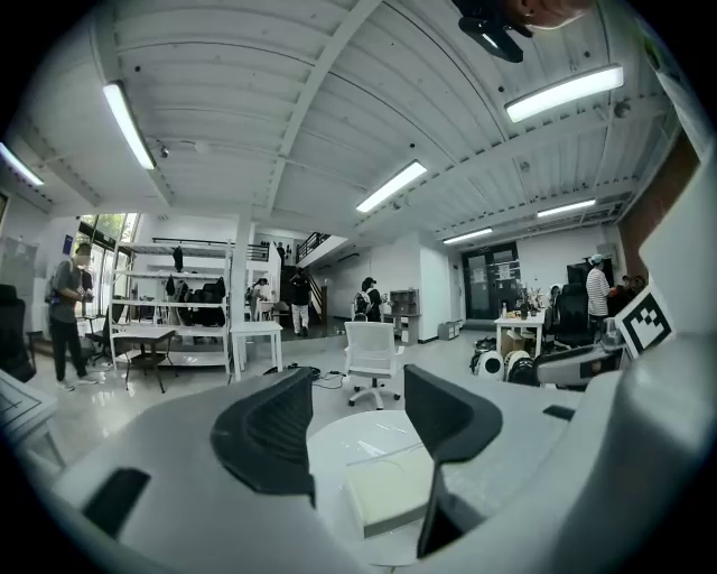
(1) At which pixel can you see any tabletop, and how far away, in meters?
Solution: (347, 438), 0.4 m
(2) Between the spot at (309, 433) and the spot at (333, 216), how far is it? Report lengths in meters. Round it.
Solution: 3.6 m
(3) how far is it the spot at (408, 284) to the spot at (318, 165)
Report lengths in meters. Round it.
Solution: 3.4 m
